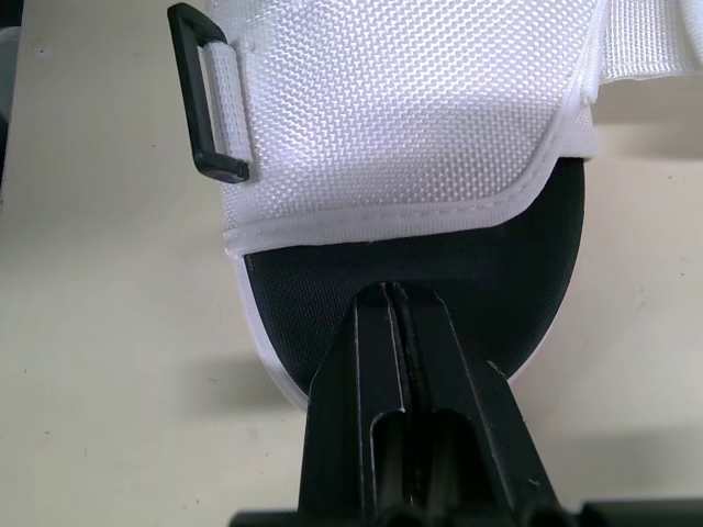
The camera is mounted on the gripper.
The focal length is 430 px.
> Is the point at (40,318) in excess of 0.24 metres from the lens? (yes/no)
No
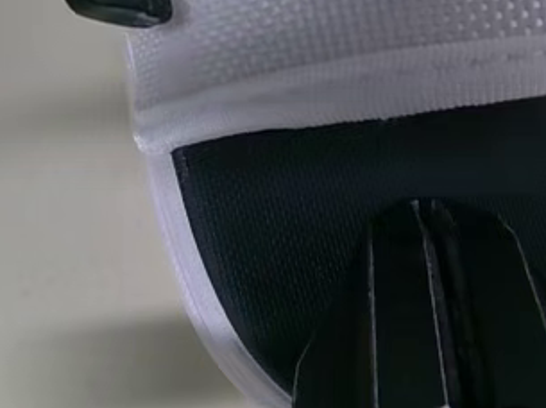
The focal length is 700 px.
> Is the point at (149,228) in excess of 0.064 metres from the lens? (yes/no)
Yes
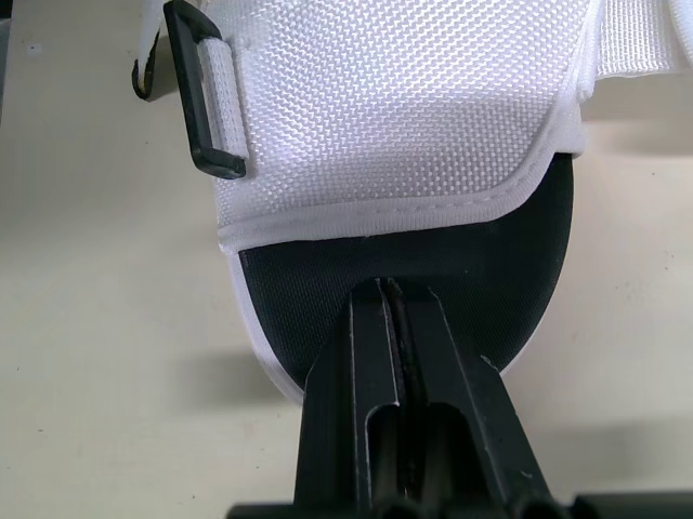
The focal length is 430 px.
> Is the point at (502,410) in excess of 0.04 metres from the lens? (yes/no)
Yes
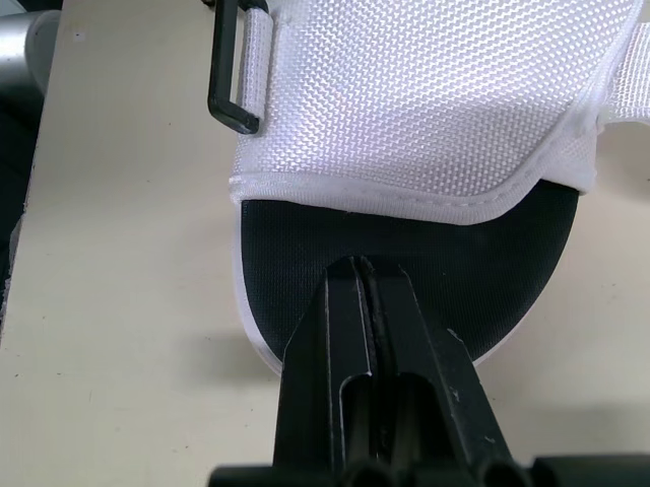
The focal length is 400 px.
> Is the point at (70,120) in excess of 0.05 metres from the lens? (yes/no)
Yes
